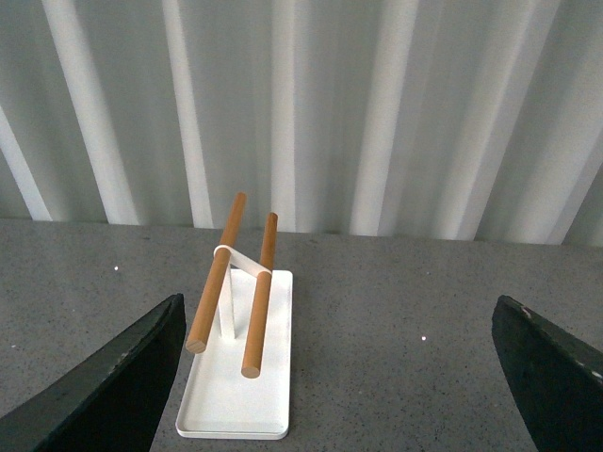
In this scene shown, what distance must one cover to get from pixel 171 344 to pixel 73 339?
1.449 ft

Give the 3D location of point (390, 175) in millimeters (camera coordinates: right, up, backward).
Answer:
(145, 90, -607)

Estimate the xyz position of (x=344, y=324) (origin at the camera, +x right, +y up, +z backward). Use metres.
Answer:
(0.056, -0.120, -0.487)

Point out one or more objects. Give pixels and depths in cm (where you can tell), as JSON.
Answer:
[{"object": "white rack", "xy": [240, 378]}, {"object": "dark speckled desktop", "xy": [396, 312], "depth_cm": 50.9}]

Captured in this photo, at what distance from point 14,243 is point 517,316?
74.3 cm

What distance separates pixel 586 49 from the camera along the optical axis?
50.9 cm

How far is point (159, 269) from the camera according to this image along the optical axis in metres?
0.566

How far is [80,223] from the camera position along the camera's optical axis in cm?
67.2

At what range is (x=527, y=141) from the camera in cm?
60.4

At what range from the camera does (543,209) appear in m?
0.631

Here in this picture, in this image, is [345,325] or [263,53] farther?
[263,53]

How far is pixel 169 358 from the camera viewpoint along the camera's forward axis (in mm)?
89

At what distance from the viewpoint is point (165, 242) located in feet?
2.061

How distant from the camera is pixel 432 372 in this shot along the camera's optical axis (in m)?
0.426

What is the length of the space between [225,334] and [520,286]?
17.40 inches

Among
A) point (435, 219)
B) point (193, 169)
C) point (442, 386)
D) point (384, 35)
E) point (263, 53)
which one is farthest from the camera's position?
point (435, 219)

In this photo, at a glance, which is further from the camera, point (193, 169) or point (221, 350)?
point (193, 169)

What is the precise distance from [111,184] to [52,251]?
0.465 feet
